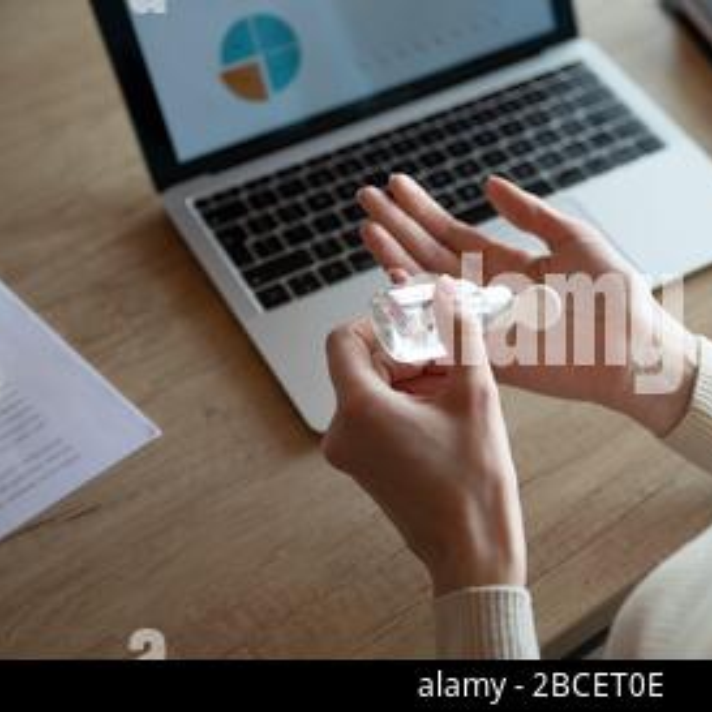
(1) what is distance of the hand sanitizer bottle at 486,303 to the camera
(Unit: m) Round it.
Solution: 0.97 m or so.
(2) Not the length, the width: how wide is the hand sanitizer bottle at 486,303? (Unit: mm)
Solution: The hand sanitizer bottle at 486,303: about 39 mm.
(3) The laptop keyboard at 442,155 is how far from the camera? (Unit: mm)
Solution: It's about 1099 mm away.
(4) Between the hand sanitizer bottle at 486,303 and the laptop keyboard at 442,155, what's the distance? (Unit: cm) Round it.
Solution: Approximately 16 cm.
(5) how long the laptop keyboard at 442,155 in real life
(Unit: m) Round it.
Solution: Roughly 0.25 m at its longest.
